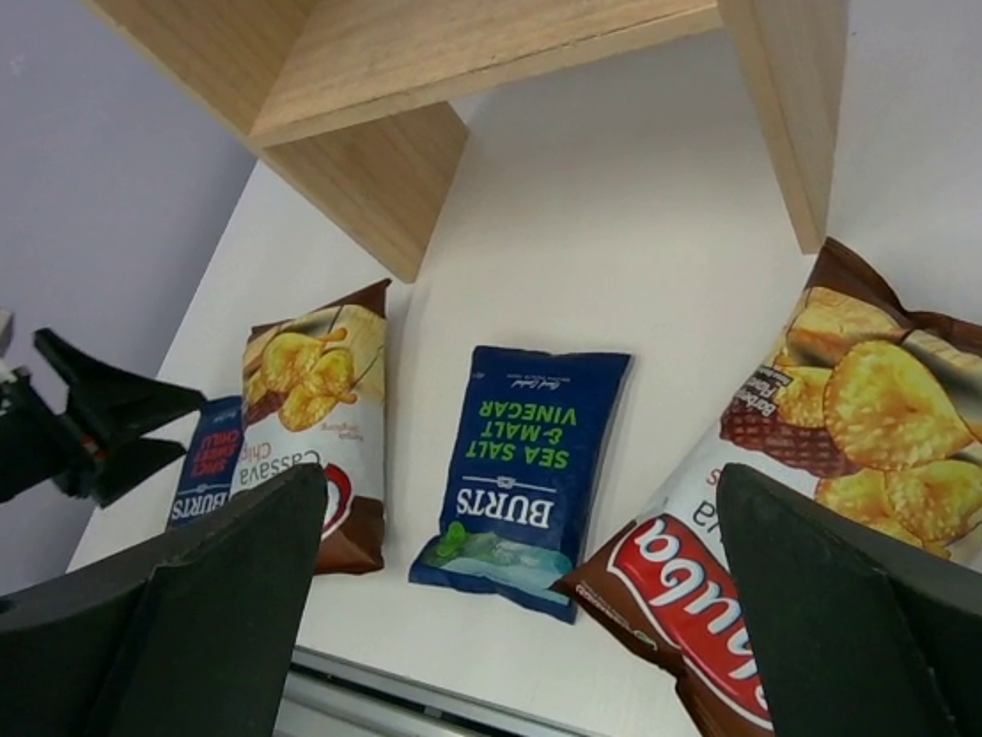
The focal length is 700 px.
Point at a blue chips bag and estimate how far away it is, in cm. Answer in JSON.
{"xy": [537, 406], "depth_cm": 51.7}
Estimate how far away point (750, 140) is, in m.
0.56
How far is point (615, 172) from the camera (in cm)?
62.4
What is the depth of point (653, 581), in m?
0.38
